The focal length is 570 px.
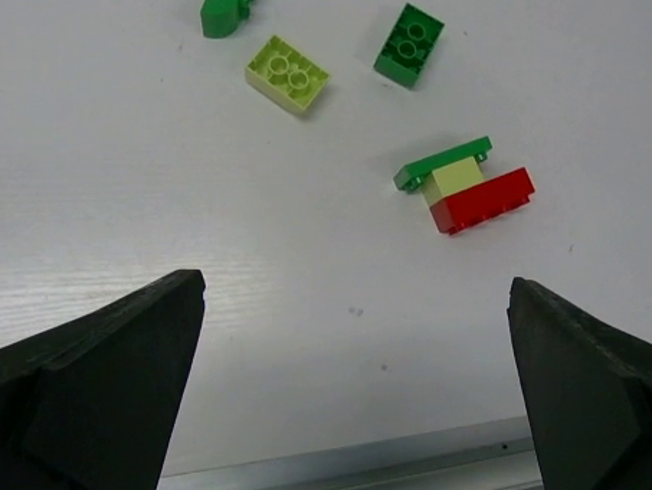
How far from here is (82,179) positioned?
363 millimetres

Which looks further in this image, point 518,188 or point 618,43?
point 618,43

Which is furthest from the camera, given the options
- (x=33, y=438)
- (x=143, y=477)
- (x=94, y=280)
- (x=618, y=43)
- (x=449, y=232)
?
(x=618, y=43)

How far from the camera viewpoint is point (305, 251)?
14.69 inches

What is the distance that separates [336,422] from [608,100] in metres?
0.315

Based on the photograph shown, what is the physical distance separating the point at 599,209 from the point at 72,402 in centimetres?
39.9

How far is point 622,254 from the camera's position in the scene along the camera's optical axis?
40.1 cm

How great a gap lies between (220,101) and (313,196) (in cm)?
8.8

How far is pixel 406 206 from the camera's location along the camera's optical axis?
15.19 inches

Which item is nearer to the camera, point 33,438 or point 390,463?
point 33,438

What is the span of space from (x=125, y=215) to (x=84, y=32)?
0.411ft

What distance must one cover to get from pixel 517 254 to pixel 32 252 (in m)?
0.313

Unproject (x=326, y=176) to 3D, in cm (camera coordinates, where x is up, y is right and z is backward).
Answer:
(4.6, 0.1, -38.2)

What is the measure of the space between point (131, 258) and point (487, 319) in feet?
0.770

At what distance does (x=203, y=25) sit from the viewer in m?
0.371

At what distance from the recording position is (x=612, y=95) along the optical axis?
0.420 metres

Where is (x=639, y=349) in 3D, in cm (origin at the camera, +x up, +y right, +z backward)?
(-1.8, 5.3, -9.1)

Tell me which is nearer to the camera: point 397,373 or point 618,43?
point 397,373

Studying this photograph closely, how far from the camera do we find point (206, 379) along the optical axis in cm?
35.5

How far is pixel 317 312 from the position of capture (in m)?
0.369

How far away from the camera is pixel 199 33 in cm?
38.6

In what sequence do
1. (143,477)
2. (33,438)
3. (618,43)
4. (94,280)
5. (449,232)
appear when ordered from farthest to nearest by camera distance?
1. (618,43)
2. (449,232)
3. (94,280)
4. (143,477)
5. (33,438)

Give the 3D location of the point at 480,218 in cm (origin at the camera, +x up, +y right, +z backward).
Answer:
(1.8, 10.2, -36.8)
